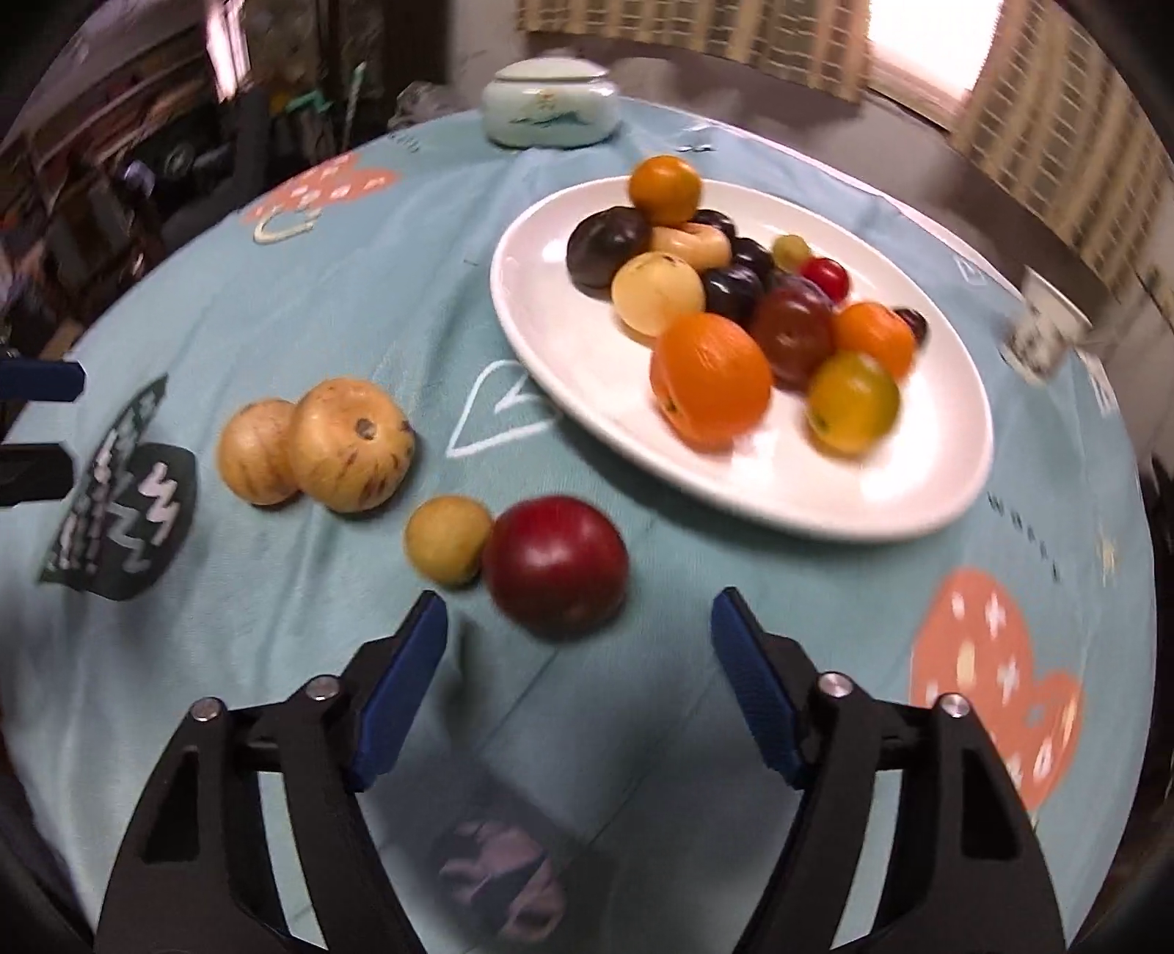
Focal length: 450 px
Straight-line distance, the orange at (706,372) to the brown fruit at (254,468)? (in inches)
6.1 in
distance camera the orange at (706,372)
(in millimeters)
133 mm
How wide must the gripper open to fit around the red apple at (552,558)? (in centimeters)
3.9 cm
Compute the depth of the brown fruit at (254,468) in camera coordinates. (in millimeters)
127 mm
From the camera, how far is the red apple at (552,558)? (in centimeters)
11.1 cm
